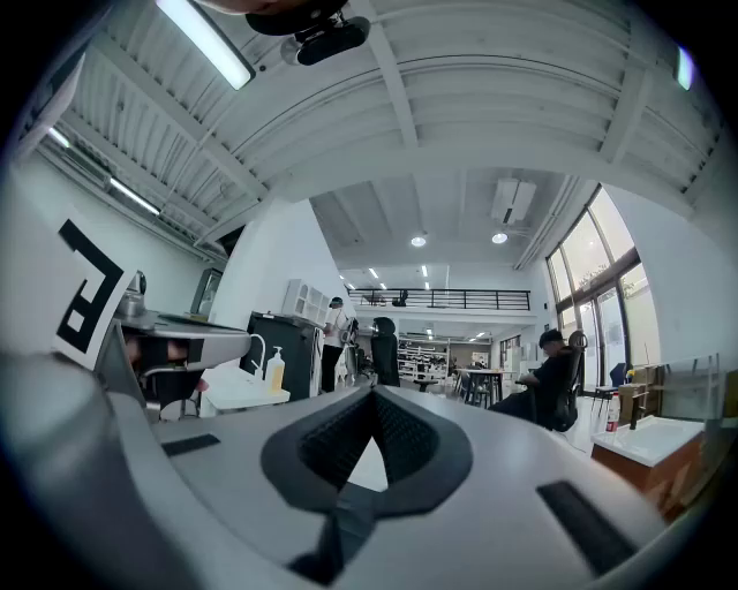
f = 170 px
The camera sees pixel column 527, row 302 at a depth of four hundred eighty-four centimetres.
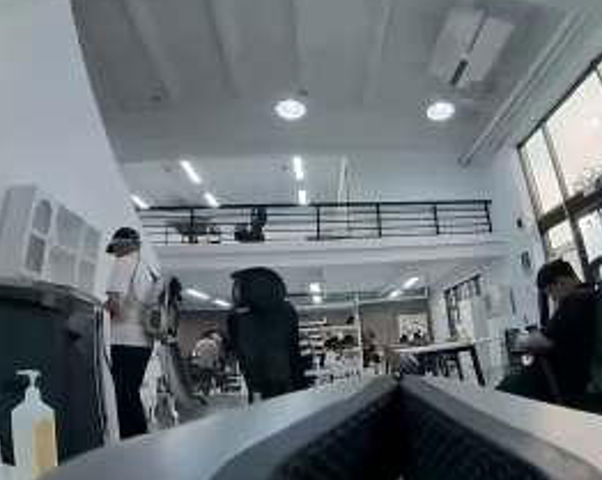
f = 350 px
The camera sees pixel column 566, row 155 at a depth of four hundred thirty-three centimetres.
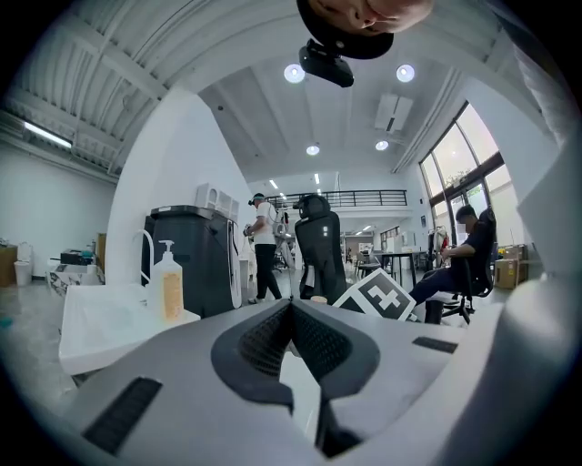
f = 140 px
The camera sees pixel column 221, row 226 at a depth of ninety-one centimetres.
